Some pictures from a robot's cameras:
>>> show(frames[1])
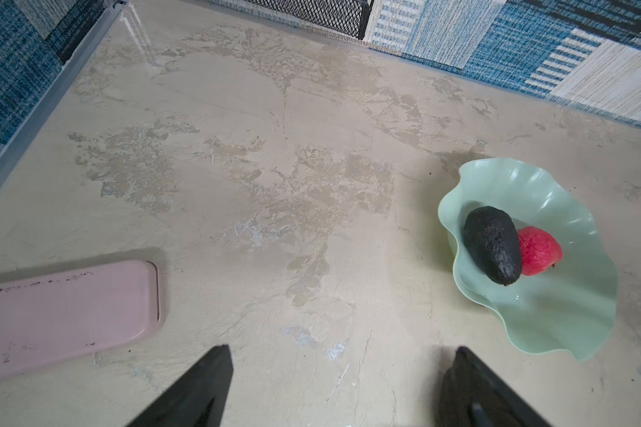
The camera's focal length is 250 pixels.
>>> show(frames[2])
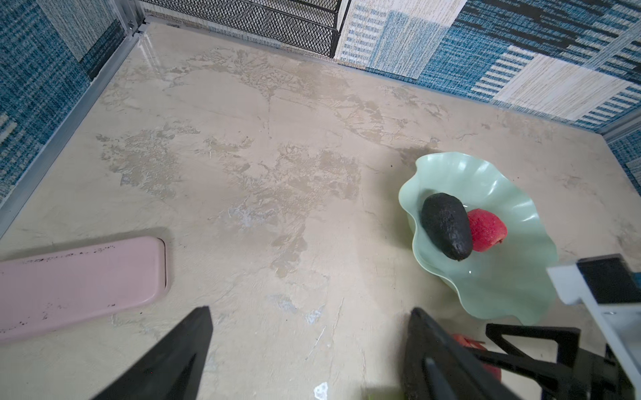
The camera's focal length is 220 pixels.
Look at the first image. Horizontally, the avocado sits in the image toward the right.
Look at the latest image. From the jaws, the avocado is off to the right as seen in the photo.
